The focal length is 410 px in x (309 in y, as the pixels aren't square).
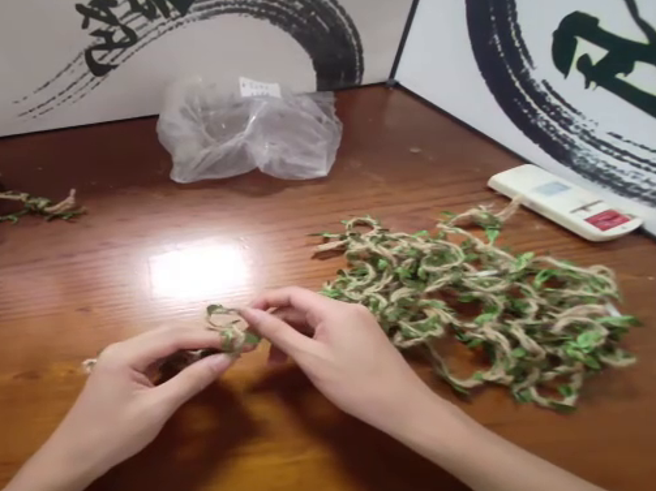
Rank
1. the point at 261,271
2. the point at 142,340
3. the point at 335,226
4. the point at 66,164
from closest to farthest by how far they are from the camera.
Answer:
the point at 142,340, the point at 261,271, the point at 335,226, the point at 66,164

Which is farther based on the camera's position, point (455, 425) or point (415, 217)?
point (415, 217)

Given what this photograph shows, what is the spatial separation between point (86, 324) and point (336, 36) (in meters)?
0.582

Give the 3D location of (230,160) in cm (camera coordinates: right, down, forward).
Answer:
(-11.2, -13.1, 45.6)

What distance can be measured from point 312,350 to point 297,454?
0.107 m

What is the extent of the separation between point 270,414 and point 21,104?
59.2cm

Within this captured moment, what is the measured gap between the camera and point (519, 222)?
0.477 m

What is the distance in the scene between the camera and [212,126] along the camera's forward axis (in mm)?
479

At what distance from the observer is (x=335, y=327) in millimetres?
259

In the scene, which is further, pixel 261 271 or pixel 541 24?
pixel 541 24

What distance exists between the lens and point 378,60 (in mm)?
630

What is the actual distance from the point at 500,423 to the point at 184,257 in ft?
0.944

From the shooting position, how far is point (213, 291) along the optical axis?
1.177 ft

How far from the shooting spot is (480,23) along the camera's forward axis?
512 millimetres

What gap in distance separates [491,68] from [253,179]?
1.038 feet

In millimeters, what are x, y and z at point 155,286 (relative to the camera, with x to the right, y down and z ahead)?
(-157, 51, 353)

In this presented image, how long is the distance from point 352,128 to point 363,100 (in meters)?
0.103

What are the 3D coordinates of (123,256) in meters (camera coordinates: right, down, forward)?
(-0.202, 0.016, 0.374)

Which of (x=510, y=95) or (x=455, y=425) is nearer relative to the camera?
(x=455, y=425)

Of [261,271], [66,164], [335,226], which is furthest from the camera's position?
[66,164]

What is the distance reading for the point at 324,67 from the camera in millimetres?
611

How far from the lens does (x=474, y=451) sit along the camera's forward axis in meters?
0.241

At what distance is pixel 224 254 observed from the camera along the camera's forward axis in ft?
1.278
